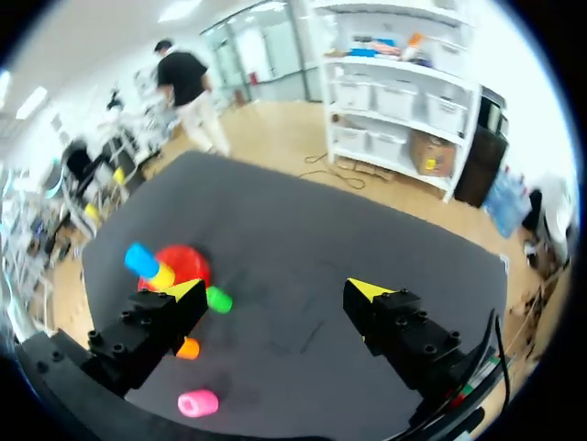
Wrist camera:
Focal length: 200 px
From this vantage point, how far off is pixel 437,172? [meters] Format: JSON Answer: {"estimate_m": 1.06}
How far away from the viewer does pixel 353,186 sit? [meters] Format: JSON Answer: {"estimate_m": 1.41}
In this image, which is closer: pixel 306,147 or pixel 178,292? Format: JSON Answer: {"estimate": "pixel 178,292"}
